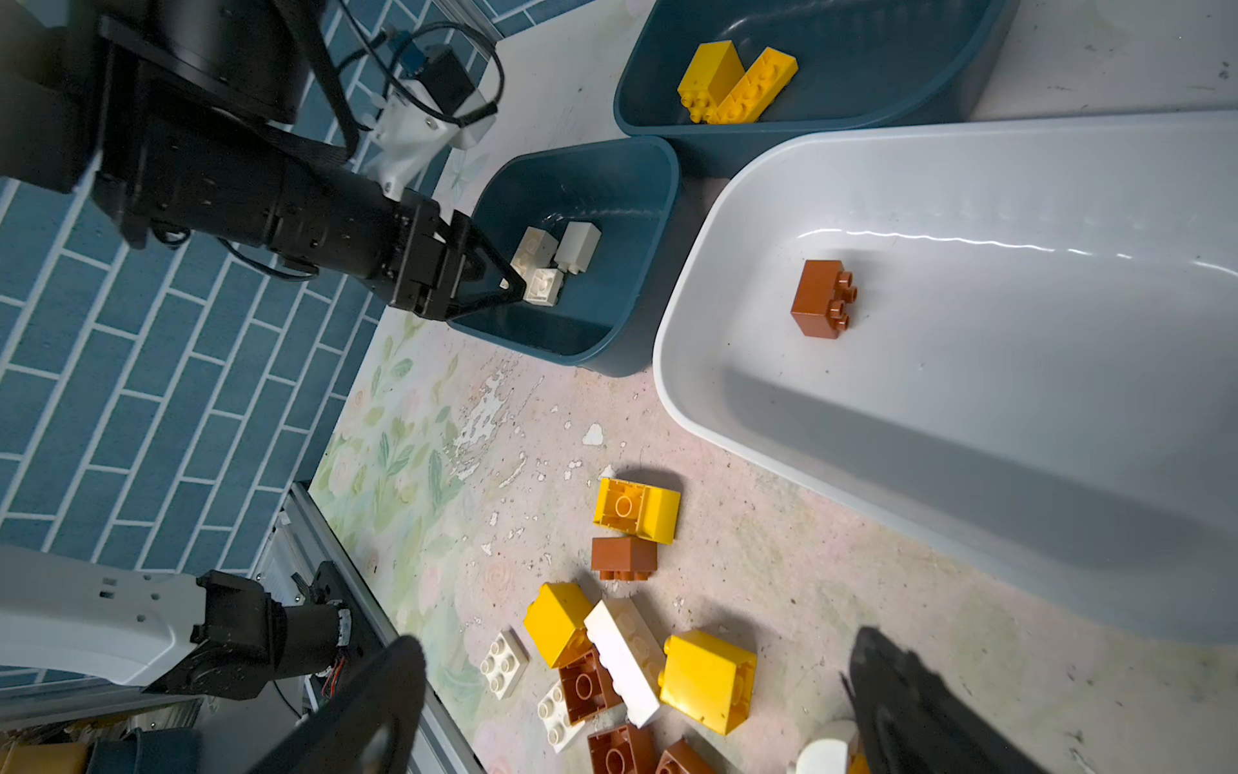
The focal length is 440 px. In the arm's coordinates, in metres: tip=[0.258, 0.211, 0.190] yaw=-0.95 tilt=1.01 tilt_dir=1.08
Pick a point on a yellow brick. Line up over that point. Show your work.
Yellow brick: at (716, 71)
Spot straight below the gripper: (818, 620)
Error right in the image ≈ -0.006 m
Error up in the image ≈ 0.356 m
Image right, in the arm's axes = (cos(yaw), sin(yaw)) = (cos(-0.95), sin(-0.95)) = (0.582, -0.813)
Image up, in the arm's axes = (-sin(yaw), cos(yaw)) = (0.813, 0.582)
Move = error right · image right + error up · image up = -0.006 · (0.582, -0.813) + 0.356 · (0.813, 0.582) = (0.286, 0.212) m
Goal = tip + move = (0.258, 0.211) + (0.286, 0.212) = (0.544, 0.423) m
Length of the move = √(0.286² + 0.212²) = 0.356 m
Lined up to begin with (within 0.02 m)? 0.356 ≥ 0.02, so no
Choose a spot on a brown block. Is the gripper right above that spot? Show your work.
Brown block: at (823, 297)
Spot straight below the gripper: (818, 620)
Error right in the image ≈ 0.036 m
Error up in the image ≈ 0.151 m
Image right, in the arm's axes = (cos(yaw), sin(yaw)) = (cos(-0.95), sin(-0.95)) = (0.582, -0.813)
Image up, in the arm's axes = (-sin(yaw), cos(yaw)) = (0.813, 0.582)
Move = error right · image right + error up · image up = 0.036 · (0.582, -0.813) + 0.151 · (0.813, 0.582) = (0.144, 0.059) m
Goal = tip + move = (0.258, 0.211) + (0.144, 0.059) = (0.402, 0.270) m
Length of the move = √(0.144² + 0.059²) = 0.156 m
Lined up (within 0.02 m)? 0.156 ≥ 0.02, so no
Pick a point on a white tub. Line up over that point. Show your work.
White tub: at (1016, 409)
Spot straight below the gripper: (818, 620)
Error right in the image ≈ 0.103 m
Error up in the image ≈ 0.086 m
Image right, in the arm's axes = (cos(yaw), sin(yaw)) = (cos(-0.95), sin(-0.95)) = (0.582, -0.813)
Image up, in the arm's axes = (-sin(yaw), cos(yaw)) = (0.813, 0.582)
Move = error right · image right + error up · image up = 0.103 · (0.582, -0.813) + 0.086 · (0.813, 0.582) = (0.130, -0.034) m
Goal = tip + move = (0.258, 0.211) + (0.130, -0.034) = (0.388, 0.177) m
Length of the move = √(0.130² + (-0.034)²) = 0.134 m
Lined up to begin with (within 0.02 m)? 0.134 ≥ 0.02, so no
